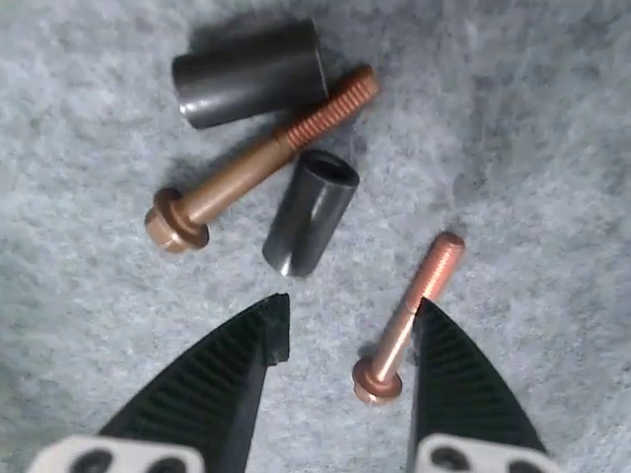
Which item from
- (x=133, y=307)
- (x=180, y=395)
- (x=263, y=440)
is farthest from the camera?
(x=263, y=440)

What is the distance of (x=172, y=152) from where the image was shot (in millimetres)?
128

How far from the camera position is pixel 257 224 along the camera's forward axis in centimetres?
14.3

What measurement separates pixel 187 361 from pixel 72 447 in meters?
0.030

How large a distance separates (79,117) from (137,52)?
2.5 centimetres

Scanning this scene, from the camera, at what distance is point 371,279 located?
0.159 m

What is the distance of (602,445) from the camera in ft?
0.758

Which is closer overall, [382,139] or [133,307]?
[382,139]

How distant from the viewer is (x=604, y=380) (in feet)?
0.652

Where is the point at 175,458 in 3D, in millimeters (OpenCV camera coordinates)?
(-24, 35, 71)

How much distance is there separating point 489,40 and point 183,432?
11.5 cm

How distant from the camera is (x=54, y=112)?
4.73 inches

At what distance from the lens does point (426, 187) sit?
0.138m

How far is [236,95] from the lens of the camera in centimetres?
10.3

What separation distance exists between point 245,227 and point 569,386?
16.3 cm

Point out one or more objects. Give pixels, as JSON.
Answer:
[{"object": "loose bolt", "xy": [409, 319]}]

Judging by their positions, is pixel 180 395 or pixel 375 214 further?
pixel 375 214

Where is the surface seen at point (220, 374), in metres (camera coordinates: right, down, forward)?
(-0.023, 0.030, 0.097)
